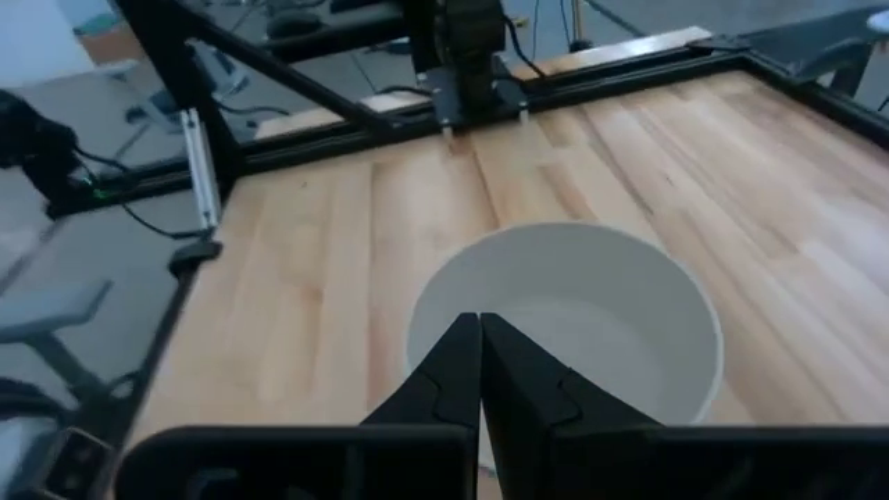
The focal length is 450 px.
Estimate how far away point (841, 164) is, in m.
0.435
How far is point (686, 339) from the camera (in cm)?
25.7
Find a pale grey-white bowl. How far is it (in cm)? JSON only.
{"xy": [588, 289], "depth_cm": 32.1}
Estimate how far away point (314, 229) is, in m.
0.515
